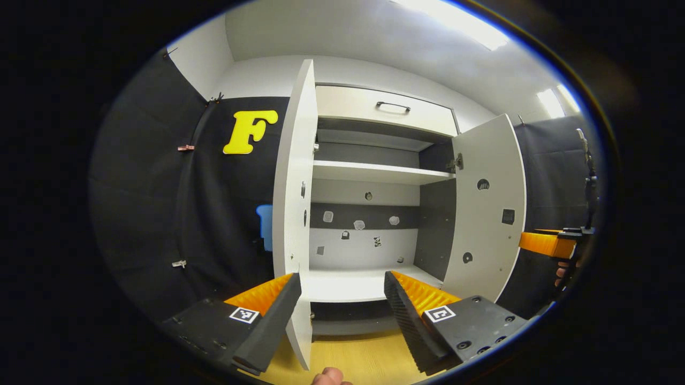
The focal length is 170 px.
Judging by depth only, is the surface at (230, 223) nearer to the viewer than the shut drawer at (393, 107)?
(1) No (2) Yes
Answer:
1
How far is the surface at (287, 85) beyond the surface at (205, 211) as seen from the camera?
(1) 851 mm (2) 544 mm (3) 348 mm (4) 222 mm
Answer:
4
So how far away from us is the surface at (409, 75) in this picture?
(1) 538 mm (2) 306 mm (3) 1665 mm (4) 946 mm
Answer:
3
